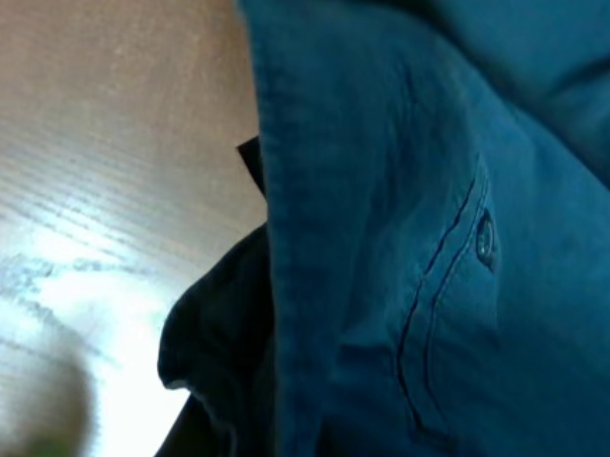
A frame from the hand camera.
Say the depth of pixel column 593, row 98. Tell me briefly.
Roughly 30.8 cm.
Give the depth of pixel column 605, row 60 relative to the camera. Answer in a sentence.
That's 30.4 cm.
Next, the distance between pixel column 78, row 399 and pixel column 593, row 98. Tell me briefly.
38.5 cm
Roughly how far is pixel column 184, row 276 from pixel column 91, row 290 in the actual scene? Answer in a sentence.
I get 5.9 cm.
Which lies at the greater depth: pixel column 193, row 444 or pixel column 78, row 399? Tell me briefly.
pixel column 78, row 399
